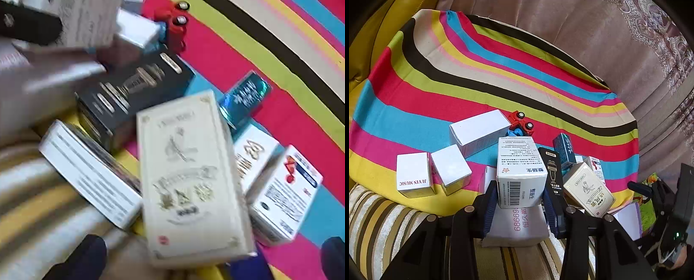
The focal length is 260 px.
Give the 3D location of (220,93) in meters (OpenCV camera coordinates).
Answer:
(0.045, -0.045, 0.245)

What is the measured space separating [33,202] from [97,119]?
6.4cm

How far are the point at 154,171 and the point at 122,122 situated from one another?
40 mm

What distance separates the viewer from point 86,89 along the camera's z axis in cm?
16.6

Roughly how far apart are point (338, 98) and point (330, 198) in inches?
6.33

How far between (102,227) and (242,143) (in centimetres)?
12.7

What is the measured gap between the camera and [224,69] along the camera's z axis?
26.2 cm

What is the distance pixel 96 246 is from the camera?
0.099 m

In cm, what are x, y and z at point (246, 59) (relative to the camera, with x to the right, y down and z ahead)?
(8.2, -9.3, 27.9)

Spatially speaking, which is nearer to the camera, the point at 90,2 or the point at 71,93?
the point at 90,2

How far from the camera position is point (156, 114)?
0.527ft

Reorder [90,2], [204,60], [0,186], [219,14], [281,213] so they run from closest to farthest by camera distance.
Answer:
[0,186] < [90,2] < [281,213] < [204,60] < [219,14]

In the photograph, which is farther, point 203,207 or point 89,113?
point 89,113

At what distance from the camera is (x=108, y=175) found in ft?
0.475

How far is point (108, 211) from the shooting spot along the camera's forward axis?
143 millimetres

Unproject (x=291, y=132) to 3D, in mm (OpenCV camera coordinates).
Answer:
(123, -10, 250)

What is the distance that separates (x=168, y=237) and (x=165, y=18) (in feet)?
0.654

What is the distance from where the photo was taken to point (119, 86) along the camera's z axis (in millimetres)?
172

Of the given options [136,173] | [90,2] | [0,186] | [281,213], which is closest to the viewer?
[0,186]

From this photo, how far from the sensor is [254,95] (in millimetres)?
211

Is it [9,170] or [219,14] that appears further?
[219,14]

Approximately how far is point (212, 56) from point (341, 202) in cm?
21.1

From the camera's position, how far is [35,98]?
5.63 inches
